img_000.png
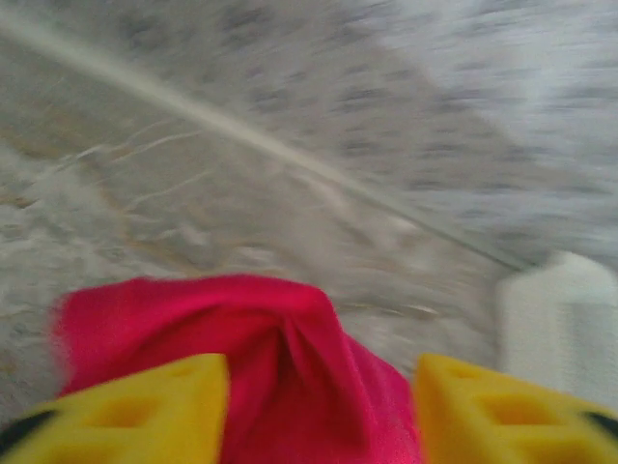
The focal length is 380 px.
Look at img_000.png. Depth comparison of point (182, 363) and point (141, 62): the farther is point (141, 62).
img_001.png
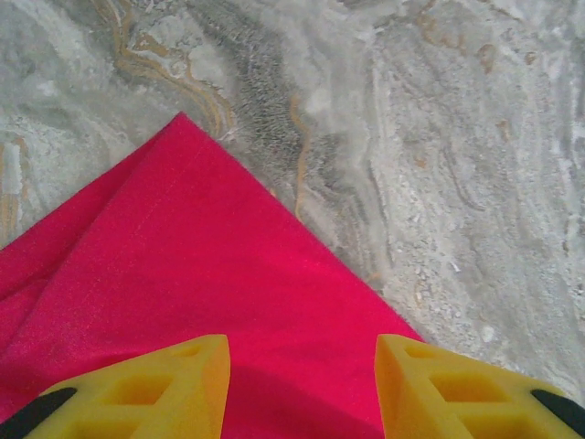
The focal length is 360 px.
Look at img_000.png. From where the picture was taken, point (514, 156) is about 38.9 cm away.
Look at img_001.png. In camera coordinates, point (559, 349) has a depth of 24.7 cm.
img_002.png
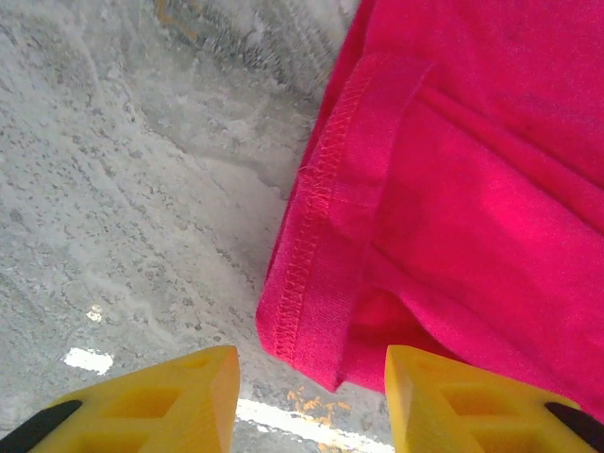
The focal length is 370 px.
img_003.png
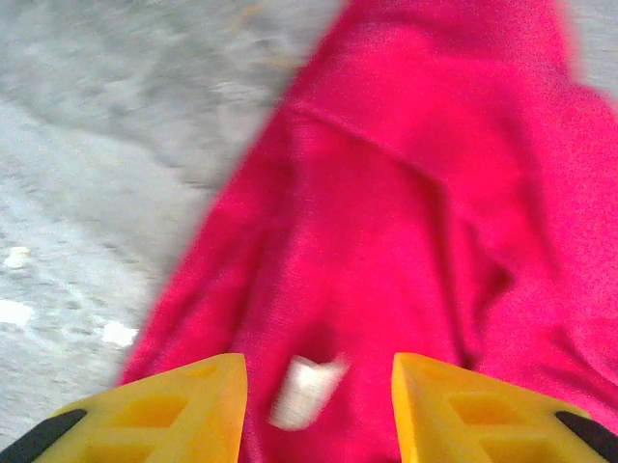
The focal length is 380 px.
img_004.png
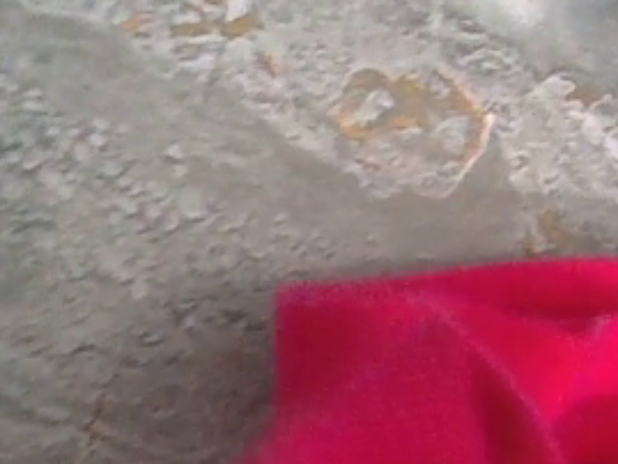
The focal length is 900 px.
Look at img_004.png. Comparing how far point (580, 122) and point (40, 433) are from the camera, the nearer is point (40, 433).
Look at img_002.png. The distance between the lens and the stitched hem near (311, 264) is 12.2 cm.
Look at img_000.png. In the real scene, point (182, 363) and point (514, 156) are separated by 40.2 cm, point to point.
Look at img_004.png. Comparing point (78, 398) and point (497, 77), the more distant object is point (497, 77).
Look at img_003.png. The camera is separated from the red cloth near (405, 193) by 13.3 cm.
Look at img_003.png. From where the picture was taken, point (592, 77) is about 15.9 cm away.
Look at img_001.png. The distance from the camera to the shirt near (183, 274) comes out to 15.0 cm.
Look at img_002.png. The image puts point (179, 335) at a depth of 13.4 cm.
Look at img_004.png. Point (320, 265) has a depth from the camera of 11.1 cm.
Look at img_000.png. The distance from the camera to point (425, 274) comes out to 51.2 cm.
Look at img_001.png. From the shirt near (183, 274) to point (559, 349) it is 25.9 cm.
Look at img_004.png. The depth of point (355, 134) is 11.3 cm.
